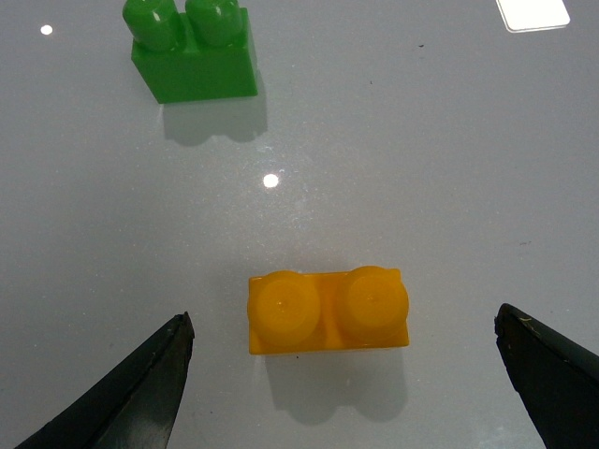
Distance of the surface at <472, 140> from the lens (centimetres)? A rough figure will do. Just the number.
22

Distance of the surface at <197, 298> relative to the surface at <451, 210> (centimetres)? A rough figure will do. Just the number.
15

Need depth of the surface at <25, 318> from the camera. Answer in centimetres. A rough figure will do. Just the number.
20

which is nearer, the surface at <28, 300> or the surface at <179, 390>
surface at <179, 390>

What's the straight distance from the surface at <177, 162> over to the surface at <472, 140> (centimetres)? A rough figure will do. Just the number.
18

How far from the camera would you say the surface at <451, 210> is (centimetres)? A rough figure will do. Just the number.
21

